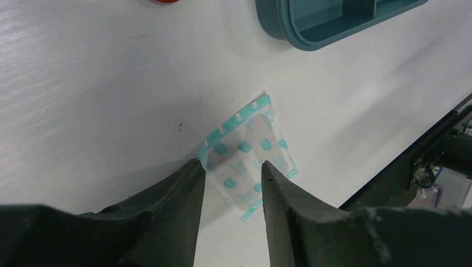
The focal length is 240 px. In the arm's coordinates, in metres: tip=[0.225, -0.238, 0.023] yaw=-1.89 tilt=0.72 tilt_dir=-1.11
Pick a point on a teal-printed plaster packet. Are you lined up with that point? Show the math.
Teal-printed plaster packet: pixel (246, 142)
Spot straight below the gripper: (220, 153)
Offset right in the picture ~ 0.022 m
Offset up in the picture ~ 0.003 m
Picture right, in the arm's axes = (cos(yaw), sin(yaw)) = (cos(-1.89), sin(-1.89)) = (-0.314, -0.949)
Picture up, in the arm's axes = (-sin(yaw), cos(yaw)) = (0.949, -0.314)
Move = offset right * picture right + offset up * picture up = 0.022 * (-0.314, -0.949) + 0.003 * (0.949, -0.314) = (-0.004, -0.022) m
Goal = tip + move = (0.225, -0.238) + (-0.004, -0.022) = (0.221, -0.260) m
Distance to move = sqrt((-0.004)**2 + (-0.022)**2) = 0.022 m
Lined up (within 0.02 m)? 0.022 >= 0.02, so no
